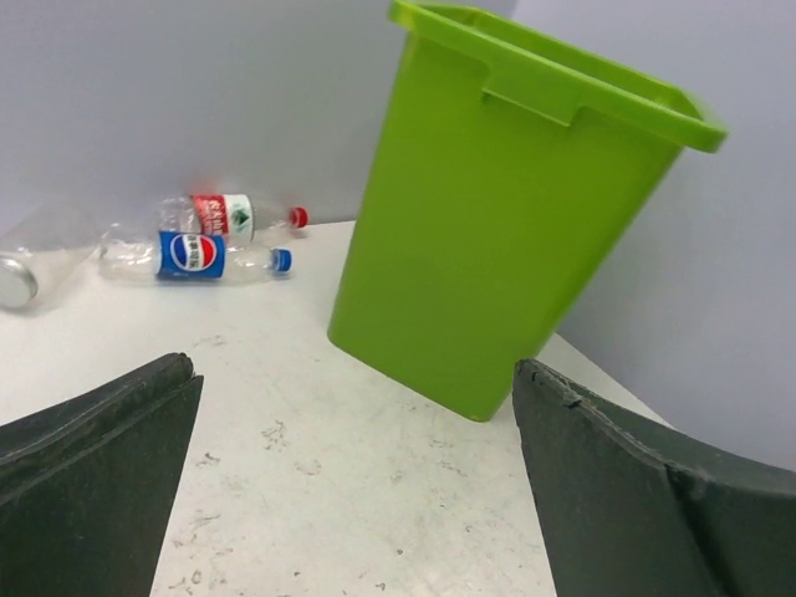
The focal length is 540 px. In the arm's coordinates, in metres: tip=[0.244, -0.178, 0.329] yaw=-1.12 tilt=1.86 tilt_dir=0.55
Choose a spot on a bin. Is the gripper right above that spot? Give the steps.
Bin: at (536, 136)
Spot straight below the gripper: below the picture
Error right in the picture ≈ 0.142 m
Error up in the picture ≈ 0.337 m
Picture right, in the arm's axes = (cos(yaw), sin(yaw)) = (cos(-1.12), sin(-1.12)) = (0.436, -0.900)
Picture up, in the arm's axes = (-sin(yaw), cos(yaw)) = (0.900, 0.436)
Move = error right * picture right + error up * picture up = 0.142 * (0.436, -0.900) + 0.337 * (0.900, 0.436) = (0.365, 0.019) m
Goal = tip + move = (0.244, -0.178) + (0.365, 0.019) = (0.609, -0.159) m
Length of the move = sqrt(0.365^2 + 0.019^2) = 0.365 m
Lined up (within 0.02 m)? 0.365 >= 0.02, so no
